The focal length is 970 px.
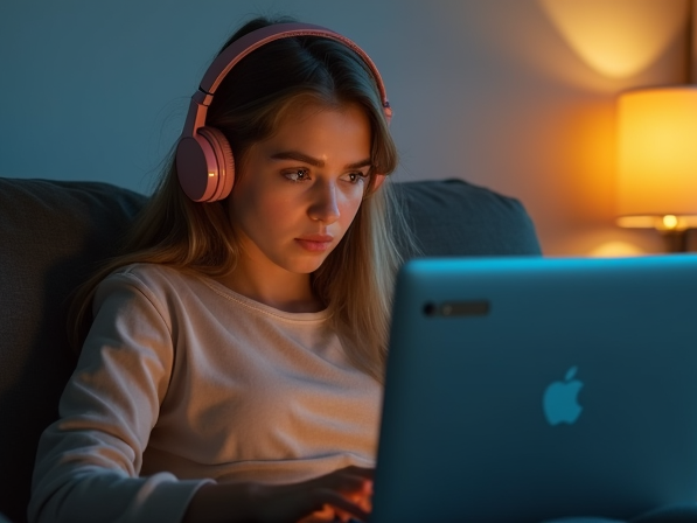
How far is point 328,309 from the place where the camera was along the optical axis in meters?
1.48

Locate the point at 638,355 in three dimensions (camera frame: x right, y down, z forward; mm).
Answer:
(262, 85, 878)

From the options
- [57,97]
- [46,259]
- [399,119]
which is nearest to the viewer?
[46,259]

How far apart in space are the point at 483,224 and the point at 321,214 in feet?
1.96

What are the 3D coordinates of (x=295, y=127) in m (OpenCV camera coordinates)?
(-0.07, -0.18, 1.34)

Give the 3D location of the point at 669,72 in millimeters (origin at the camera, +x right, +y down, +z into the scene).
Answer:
(1003, -589, 3027)

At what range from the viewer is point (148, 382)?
1196mm

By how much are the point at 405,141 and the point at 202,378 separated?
1361 mm

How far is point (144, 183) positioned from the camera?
203 centimetres

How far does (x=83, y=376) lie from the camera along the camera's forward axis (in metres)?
1.15

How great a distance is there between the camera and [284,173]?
4.43 ft

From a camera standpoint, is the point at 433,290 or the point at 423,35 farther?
the point at 423,35

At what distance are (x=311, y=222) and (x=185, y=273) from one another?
0.19 metres

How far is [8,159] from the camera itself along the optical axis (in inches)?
72.8

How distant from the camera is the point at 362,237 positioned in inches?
61.5

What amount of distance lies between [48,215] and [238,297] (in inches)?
11.8

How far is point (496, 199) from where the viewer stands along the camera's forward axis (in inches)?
77.2

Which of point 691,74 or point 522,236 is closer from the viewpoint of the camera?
point 522,236

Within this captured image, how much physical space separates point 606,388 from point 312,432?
53cm

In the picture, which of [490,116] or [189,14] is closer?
[189,14]

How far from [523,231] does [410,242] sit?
1.13 feet

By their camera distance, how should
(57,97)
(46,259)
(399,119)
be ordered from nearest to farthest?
(46,259), (57,97), (399,119)

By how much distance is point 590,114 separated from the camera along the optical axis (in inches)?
114
